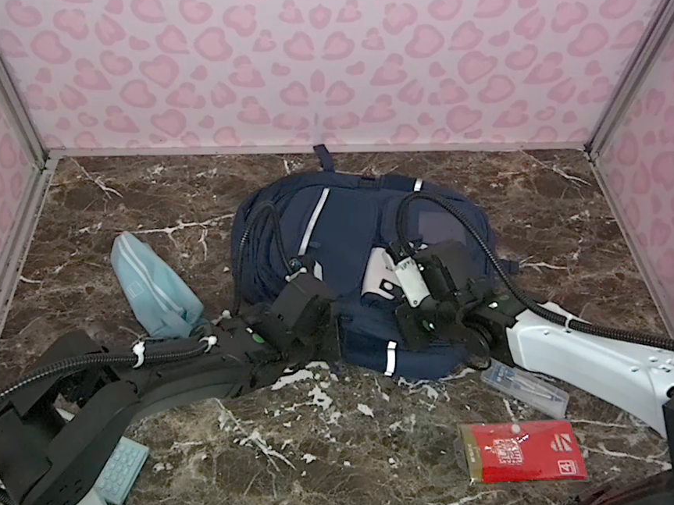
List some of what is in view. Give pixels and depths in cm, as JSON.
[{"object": "red card box", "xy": [496, 453], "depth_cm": 83.5}]
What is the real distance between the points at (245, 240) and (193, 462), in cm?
35.9
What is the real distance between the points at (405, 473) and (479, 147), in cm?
69.3
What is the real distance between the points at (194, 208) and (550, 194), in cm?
70.2
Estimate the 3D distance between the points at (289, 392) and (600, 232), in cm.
65.8
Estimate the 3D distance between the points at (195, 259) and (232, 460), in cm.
35.8
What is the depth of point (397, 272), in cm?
82.4
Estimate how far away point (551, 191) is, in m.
1.166
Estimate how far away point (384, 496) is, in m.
0.810
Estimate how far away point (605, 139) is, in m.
1.221
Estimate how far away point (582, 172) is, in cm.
119.4
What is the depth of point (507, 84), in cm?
115.1
